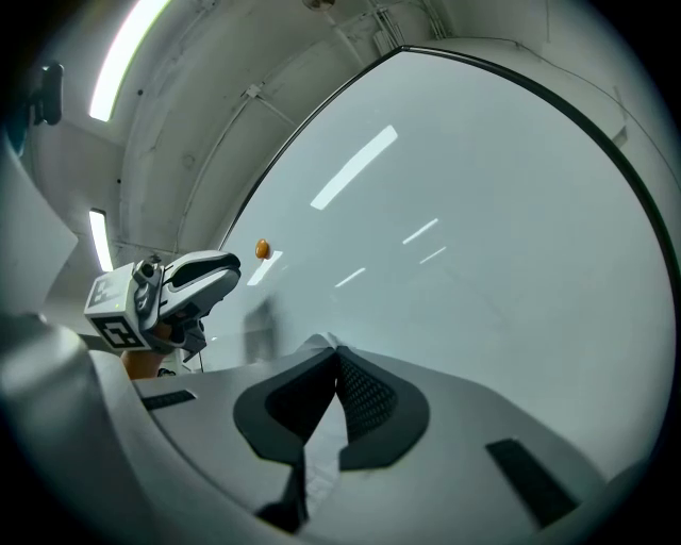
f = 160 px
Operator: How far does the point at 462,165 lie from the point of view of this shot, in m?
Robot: 0.088 meters
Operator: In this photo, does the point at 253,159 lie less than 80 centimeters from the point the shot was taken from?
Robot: no
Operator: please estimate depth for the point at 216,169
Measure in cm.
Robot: 118.9 centimeters
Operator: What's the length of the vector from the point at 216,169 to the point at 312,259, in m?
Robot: 1.835 meters
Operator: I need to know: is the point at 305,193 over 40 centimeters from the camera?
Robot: no
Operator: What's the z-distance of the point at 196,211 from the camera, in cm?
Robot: 143.2 centimeters
